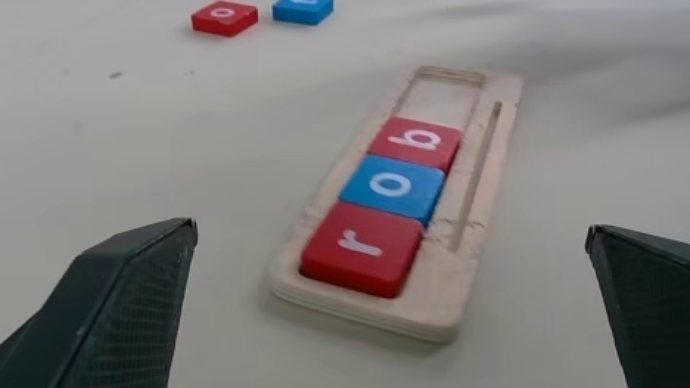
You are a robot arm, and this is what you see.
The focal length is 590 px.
How far away from the viewer does the red block at x=363, y=248 sit? Report lengths in metres. Roughly is fine. Return JSON.

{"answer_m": 0.19}

What's the spatial distance between the blue block at x=387, y=185 and the red block at x=363, y=248? Report lengths in metres. Roughly is fine. Return JSON.

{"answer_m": 0.04}

What depth would a depth sensor at the camera report for the blue block at x=387, y=185? Report lengths in metres. Roughly is fine. Return JSON.

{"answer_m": 0.22}

Before the grasp: does the red block at x=363, y=248 fit within a 0.059 m grip aperture? Return JSON.

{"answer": true}

